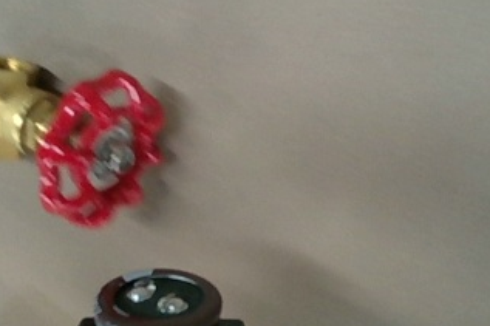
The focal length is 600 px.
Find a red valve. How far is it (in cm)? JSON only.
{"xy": [98, 146], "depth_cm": 18.6}
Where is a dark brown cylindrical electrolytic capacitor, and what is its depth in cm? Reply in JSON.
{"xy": [156, 319], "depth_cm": 13.8}
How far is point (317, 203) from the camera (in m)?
0.203
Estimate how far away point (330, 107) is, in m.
0.194
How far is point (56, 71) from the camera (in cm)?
21.9
